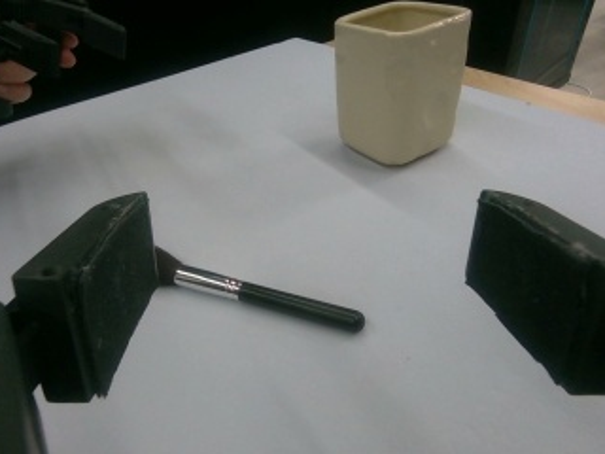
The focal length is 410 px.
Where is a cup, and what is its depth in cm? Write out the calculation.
Position in the image: (397, 80)
Opposite edges: (337, 76), (459, 89)
Apparent size = √((459 − 337)² + (89 − 76)²) = 123 px
Physical size ≈ 9.6 cm
Distance = focal length × physical size ÷ apparent size = 410 × 9.6 ÷ 123 = 32.0 cm
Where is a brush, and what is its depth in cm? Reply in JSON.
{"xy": [261, 292], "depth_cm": 24.0}
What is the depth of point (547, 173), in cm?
31.5
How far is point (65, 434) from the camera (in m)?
0.196
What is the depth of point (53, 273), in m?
0.071
